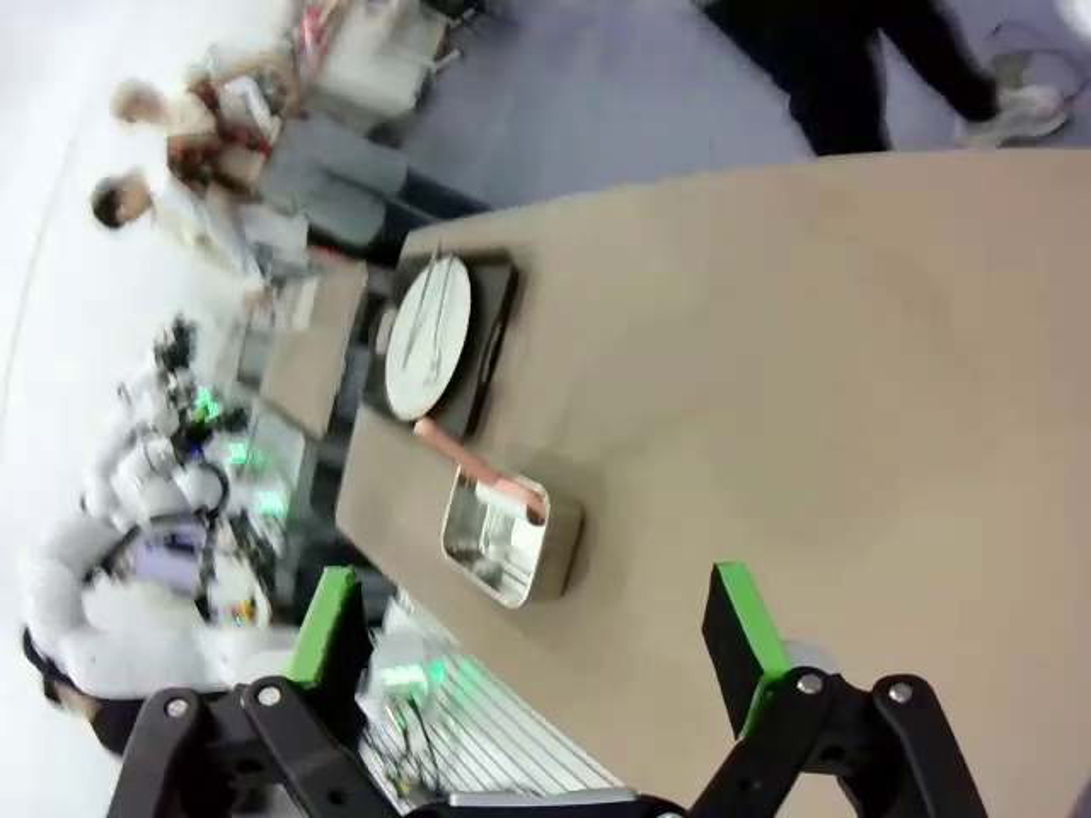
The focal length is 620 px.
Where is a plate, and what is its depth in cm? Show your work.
Position in the image: (411, 357)
Endpoints: (402, 420), (453, 256)
Size in the image = sqrt((453 - 402)**2 + (420 - 256)**2) = 172 px
Physical size ~ 26.8 cm
Distance from the camera = focal length * physical size / size in the image = 620 * 26.8 / 172 = 96.6 cm
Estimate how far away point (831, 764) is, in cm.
8.9
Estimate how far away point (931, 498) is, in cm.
36.3
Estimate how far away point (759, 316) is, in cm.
50.6
